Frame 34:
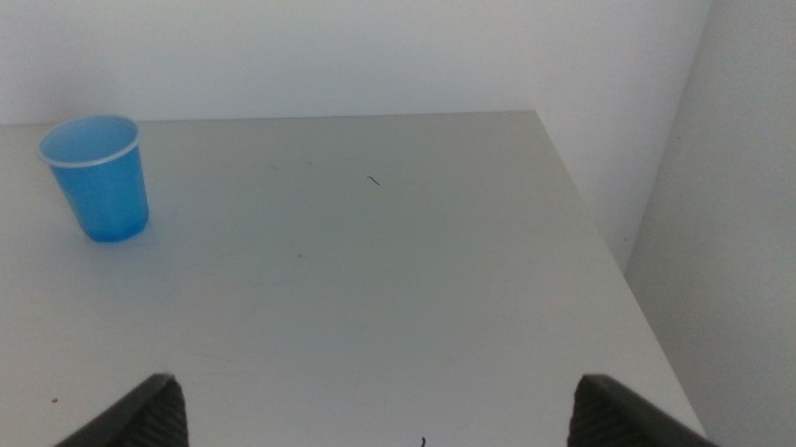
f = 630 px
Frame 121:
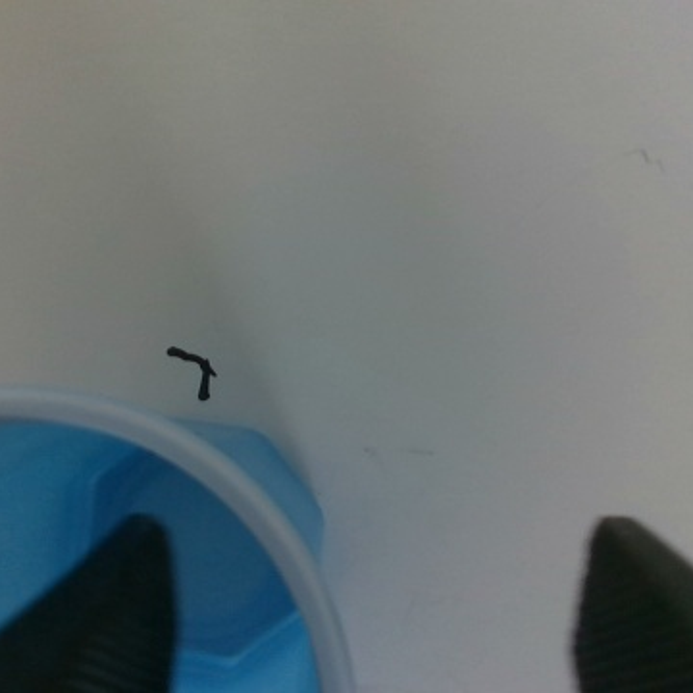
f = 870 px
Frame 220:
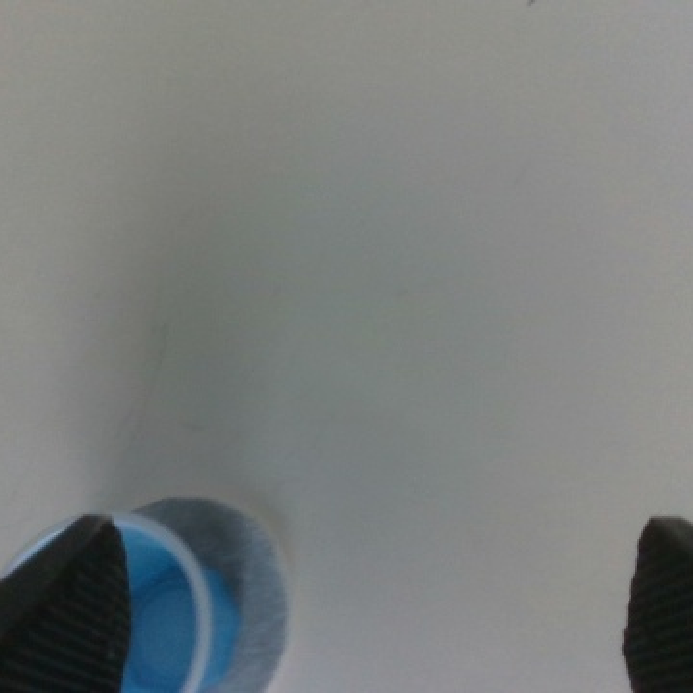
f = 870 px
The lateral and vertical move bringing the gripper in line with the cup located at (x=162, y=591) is 7.1 centimeters to the left and 12.9 centimeters down.
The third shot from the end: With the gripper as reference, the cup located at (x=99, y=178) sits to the left.
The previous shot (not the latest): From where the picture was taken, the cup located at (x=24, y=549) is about 16.0 centimeters away.
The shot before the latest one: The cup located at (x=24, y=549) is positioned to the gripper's left.
